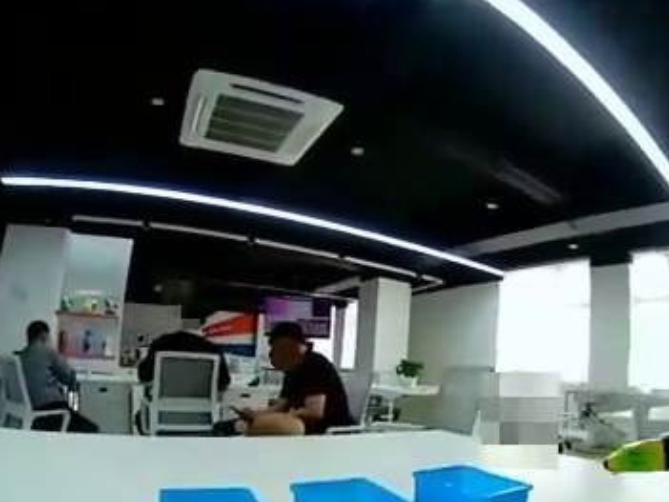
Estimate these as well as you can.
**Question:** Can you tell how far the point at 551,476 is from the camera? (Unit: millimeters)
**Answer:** ~674 mm.

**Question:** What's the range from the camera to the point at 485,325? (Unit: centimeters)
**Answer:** ~503 cm.

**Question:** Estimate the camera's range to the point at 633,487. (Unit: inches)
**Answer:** ~21 in.

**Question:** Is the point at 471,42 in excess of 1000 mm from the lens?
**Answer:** Yep.

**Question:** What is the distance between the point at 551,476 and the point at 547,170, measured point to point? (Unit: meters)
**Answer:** ~3.08 m.

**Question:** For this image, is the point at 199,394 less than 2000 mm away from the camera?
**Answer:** Nope.

